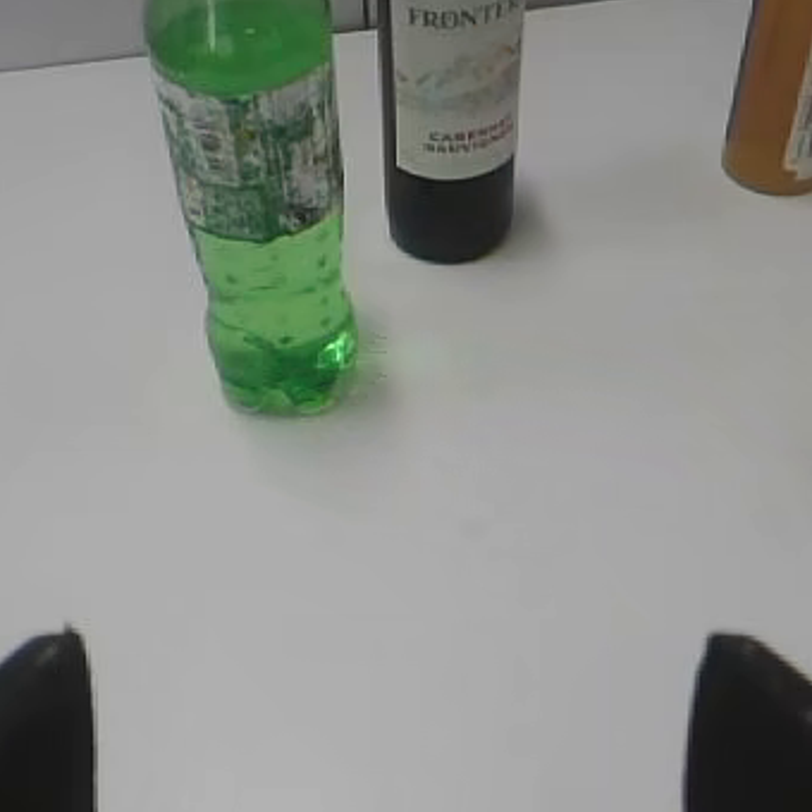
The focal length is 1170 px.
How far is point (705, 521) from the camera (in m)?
0.454
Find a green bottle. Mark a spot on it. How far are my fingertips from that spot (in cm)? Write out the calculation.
Where the fingertips would meet: at (387, 727), depth ≈ 12.0 cm
Green bottle: at (240, 13), depth ≈ 36.6 cm
Ahead = object depth - fingertip depth = 36.6 - 12.0 = 24.6 cm
Right of the fingertips ≈ -4.1 cm
Down from the fingertips ≈ -15.6 cm
Straight-line distance = √(ahead² + right² + down²) = √(24.6² + (-4.1)² + (-15.6)²) = 29.4 cm
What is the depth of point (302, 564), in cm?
44.4
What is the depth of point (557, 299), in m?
0.546
